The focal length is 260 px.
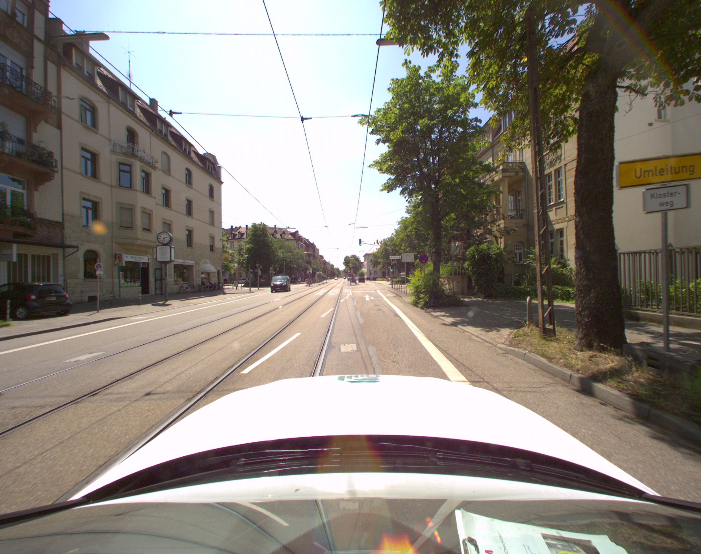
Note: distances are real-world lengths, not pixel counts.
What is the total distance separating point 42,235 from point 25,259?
160 cm

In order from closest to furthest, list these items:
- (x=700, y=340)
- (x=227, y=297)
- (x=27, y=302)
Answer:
1. (x=700, y=340)
2. (x=27, y=302)
3. (x=227, y=297)

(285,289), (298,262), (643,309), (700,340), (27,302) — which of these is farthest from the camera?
(298,262)

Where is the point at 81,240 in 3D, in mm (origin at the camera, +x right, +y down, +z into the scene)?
(-18266, -2271, 17512)

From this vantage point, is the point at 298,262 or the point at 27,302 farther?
the point at 298,262

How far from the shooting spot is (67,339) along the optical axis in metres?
7.38

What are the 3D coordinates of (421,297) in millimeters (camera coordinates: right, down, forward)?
(3616, 1202, 14331)

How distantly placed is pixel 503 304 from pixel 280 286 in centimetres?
2470

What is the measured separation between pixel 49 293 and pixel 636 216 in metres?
31.4

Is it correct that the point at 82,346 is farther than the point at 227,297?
No

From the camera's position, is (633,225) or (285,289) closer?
(633,225)

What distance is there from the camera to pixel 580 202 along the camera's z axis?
4738 mm

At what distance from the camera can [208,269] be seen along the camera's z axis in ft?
106

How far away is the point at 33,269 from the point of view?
15046 millimetres

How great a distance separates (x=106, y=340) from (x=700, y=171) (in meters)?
12.2

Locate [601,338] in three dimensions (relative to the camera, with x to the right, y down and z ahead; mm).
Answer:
(4114, 1039, 4388)

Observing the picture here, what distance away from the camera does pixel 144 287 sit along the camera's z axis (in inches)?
909

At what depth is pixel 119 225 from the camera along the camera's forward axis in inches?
794

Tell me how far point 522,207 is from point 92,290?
32489 mm

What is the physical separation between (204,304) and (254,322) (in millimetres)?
12128

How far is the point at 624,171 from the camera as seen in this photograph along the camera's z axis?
135 inches

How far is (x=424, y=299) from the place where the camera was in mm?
13833

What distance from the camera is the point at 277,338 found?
6569 mm
